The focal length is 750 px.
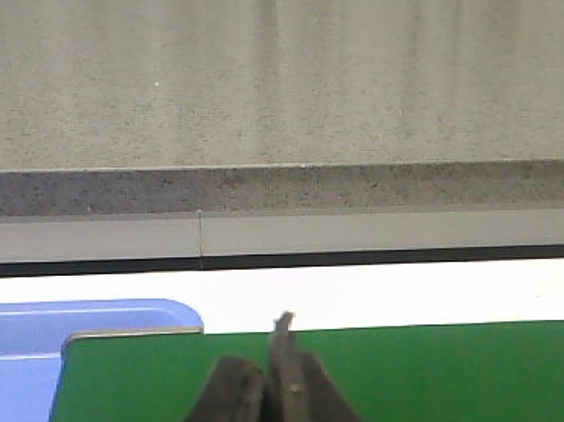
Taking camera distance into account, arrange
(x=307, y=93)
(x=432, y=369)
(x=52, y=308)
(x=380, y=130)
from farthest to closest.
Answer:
(x=307, y=93)
(x=380, y=130)
(x=52, y=308)
(x=432, y=369)

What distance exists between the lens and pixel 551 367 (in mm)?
407

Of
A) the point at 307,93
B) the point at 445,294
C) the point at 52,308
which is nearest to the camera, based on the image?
the point at 52,308

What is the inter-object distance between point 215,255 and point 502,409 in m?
0.29

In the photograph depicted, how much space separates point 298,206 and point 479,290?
0.16 metres

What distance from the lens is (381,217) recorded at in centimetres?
60.8

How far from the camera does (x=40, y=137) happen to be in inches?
23.96

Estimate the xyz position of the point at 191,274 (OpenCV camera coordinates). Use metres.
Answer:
(-0.075, 0.053, 0.610)

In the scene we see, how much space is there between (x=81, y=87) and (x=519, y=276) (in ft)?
1.42

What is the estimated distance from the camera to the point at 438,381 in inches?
15.62

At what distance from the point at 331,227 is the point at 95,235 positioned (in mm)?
190

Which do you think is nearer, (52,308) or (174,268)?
(52,308)

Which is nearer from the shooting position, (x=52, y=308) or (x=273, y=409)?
(x=273, y=409)

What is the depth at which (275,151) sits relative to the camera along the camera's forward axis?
596 mm

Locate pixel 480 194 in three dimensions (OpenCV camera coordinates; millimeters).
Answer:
(157, -13, 597)

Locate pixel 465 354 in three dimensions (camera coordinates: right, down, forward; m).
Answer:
(0.102, 0.080, 0.416)

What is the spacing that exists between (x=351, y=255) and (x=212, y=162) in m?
0.14

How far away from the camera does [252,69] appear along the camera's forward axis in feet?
2.56

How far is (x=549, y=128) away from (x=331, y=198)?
202mm

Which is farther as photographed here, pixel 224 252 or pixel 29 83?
pixel 29 83

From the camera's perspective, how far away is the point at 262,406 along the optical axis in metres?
0.11

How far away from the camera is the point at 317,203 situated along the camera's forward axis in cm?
59.0

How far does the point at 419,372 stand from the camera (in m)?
0.40
